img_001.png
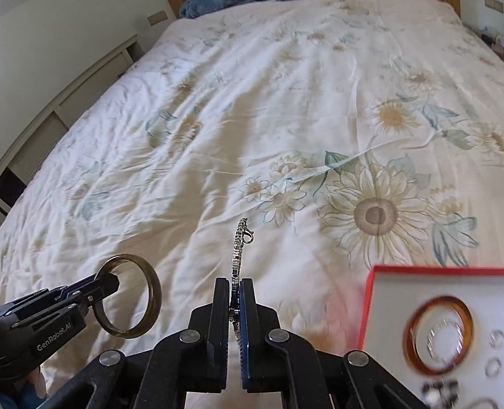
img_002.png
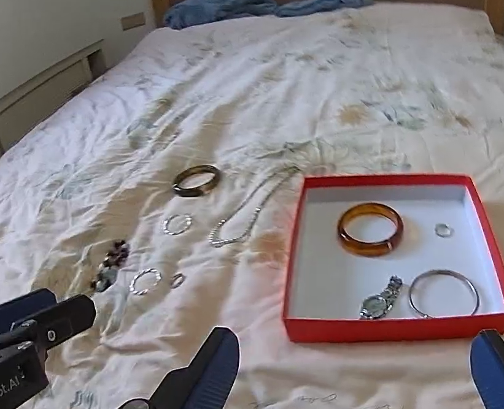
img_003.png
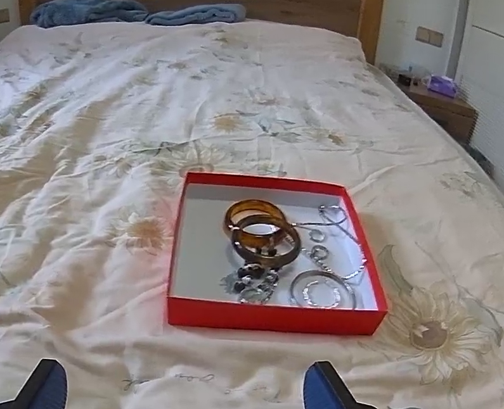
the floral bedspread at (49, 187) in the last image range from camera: 50 cm
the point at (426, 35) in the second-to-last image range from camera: 118 cm
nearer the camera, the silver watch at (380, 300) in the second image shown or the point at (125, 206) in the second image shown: the silver watch at (380, 300) in the second image shown
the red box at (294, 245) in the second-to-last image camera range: 39 cm
